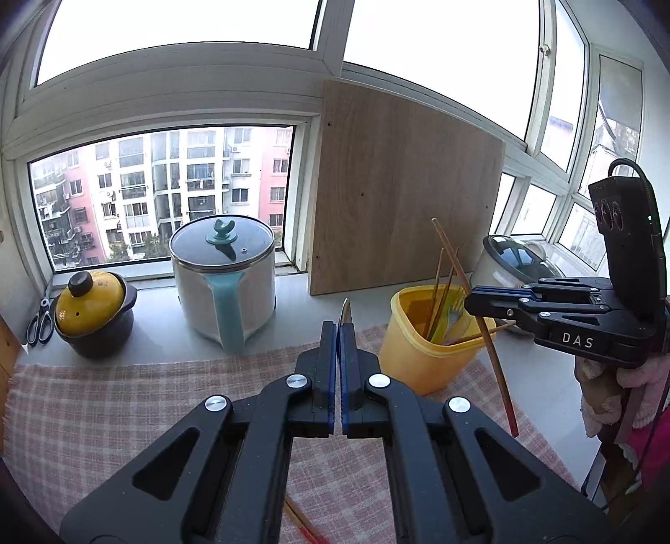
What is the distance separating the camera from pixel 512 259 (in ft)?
1.676

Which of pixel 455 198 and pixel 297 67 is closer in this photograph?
pixel 297 67

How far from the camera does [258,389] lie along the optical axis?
0.318 m

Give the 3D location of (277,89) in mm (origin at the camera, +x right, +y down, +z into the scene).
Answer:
(-96, -285, 343)

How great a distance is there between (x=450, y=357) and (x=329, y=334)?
0.738 ft

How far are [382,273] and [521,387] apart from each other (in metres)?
0.393

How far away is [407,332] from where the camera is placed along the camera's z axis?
0.913ft

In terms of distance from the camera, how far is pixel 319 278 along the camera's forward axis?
1.662 ft

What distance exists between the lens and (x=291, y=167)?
48.6 centimetres

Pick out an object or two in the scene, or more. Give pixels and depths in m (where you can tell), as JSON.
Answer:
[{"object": "wooden board", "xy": [402, 209], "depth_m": 0.514}, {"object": "chopstick", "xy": [488, 335], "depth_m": 0.180}, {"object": "yellow lid", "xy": [94, 312]}, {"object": "yellow tub", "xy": [423, 352], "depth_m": 0.258}, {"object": "metal spoon", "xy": [344, 311]}]

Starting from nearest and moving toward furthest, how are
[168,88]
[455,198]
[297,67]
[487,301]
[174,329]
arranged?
[487,301] → [168,88] → [297,67] → [174,329] → [455,198]

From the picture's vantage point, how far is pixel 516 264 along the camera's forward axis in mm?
488

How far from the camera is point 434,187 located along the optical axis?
52.4 cm

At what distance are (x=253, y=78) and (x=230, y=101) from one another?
0.053 metres

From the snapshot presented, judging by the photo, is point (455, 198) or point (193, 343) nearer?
point (193, 343)

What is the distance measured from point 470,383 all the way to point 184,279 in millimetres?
481

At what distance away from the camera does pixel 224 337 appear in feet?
0.994

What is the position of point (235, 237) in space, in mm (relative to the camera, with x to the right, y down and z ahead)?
(-150, -39, 361)
